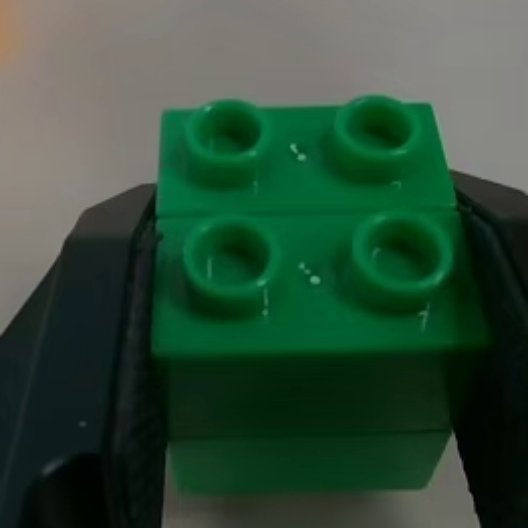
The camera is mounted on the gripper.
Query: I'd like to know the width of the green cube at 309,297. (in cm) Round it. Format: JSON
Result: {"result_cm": 3}
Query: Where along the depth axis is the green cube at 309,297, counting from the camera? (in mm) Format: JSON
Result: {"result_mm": 76}
